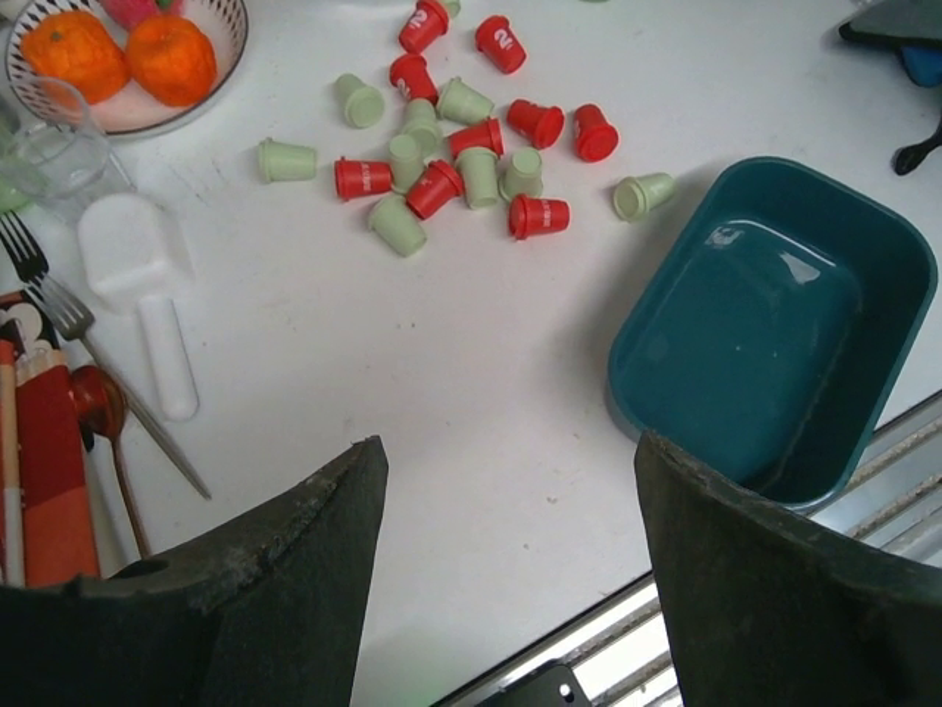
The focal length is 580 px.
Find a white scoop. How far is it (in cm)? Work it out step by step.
Location: (133, 243)
Opposite edges: (119, 193), (176, 420)
Span in the image = sqrt((176 - 119)^2 + (420 - 193)^2) = 234 px
True span: about 18.3 cm
Depth = focal length * true span / span in the image = 580 * 18.3 / 234 = 45.4 cm
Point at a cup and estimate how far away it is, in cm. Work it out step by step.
Location: (639, 195)
Opposite edges: (615, 211), (667, 174)
Span in the image = sqrt((667 - 615)^2 + (211 - 174)^2) = 64 px
True span: about 4.9 cm
Depth = focal length * true span / span in the image = 580 * 4.9 / 64 = 44.4 cm
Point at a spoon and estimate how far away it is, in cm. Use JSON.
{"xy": [99, 401], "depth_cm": 41.3}
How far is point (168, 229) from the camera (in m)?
0.454
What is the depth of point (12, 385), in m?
0.410
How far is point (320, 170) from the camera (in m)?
0.498
